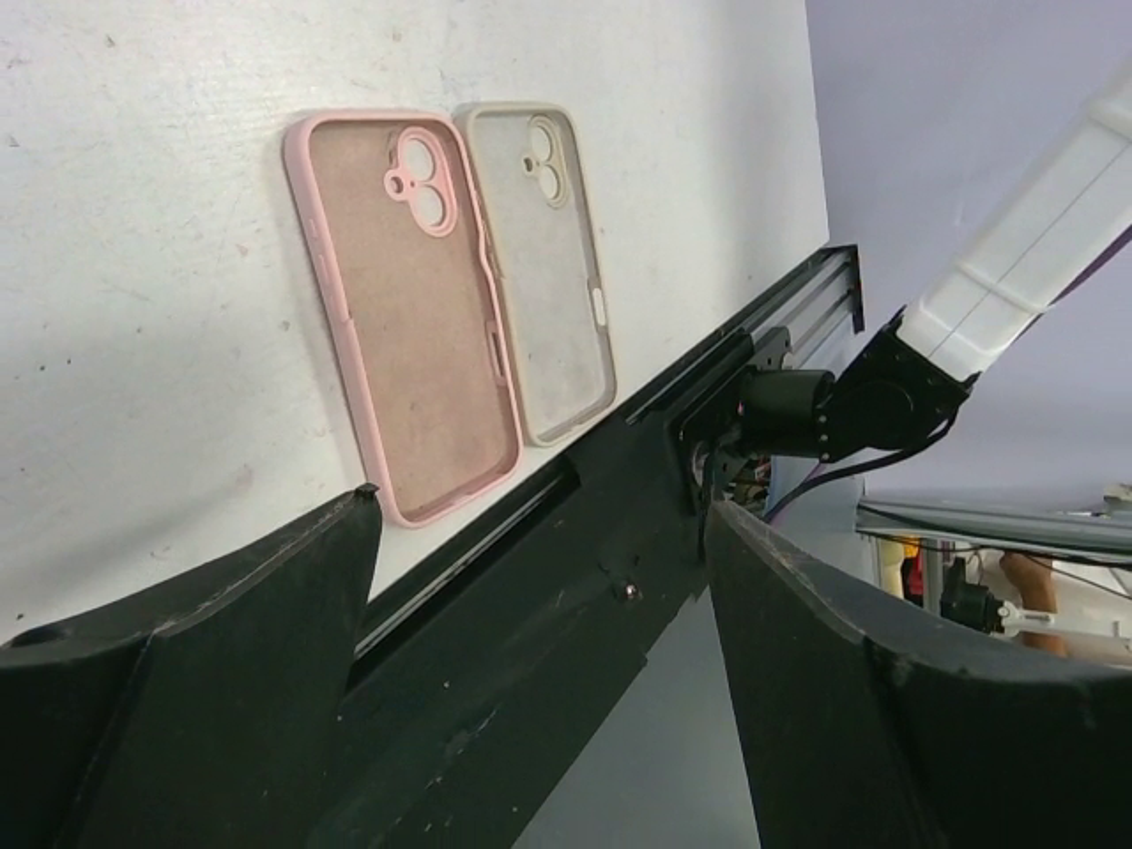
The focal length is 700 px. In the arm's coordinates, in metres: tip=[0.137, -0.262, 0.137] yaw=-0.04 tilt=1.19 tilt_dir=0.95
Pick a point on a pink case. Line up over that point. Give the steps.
Pink case: at (407, 319)
Going straight down, the gripper lands at: (243, 483)
Error right in the picture ≈ 0.063 m
Error up in the picture ≈ 0.061 m
Picture right, in the arm's axes = (cos(yaw), sin(yaw)) = (cos(-0.04), sin(-0.04)) = (0.999, -0.040)
Picture up, in the arm's axes = (-sin(yaw), cos(yaw)) = (0.040, 0.999)
Move = error right * picture right + error up * picture up = 0.063 * (0.999, -0.040) + 0.061 * (0.040, 0.999) = (0.065, 0.058) m
New position = tip + move = (0.137, -0.262) + (0.065, 0.058) = (0.202, -0.204) m
Distance to move = sqrt(0.065^2 + 0.058^2) = 0.087 m
Lined up to begin with (within 0.02 m)? 0.087 >= 0.02, so no
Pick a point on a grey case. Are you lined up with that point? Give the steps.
Grey case: at (545, 266)
Going straight down, the gripper lands at: (243, 483)
Error right in the picture ≈ 0.145 m
Error up in the picture ≈ 0.097 m
Picture right, in the arm's axes = (cos(yaw), sin(yaw)) = (cos(-0.04), sin(-0.04)) = (0.999, -0.040)
Picture up, in the arm's axes = (-sin(yaw), cos(yaw)) = (0.040, 0.999)
Move = error right * picture right + error up * picture up = 0.145 * (0.999, -0.040) + 0.097 * (0.040, 0.999) = (0.149, 0.091) m
New position = tip + move = (0.137, -0.262) + (0.149, 0.091) = (0.286, -0.171) m
Distance to move = sqrt(0.149^2 + 0.091^2) = 0.175 m
Lined up (within 0.02 m)? 0.175 >= 0.02, so no
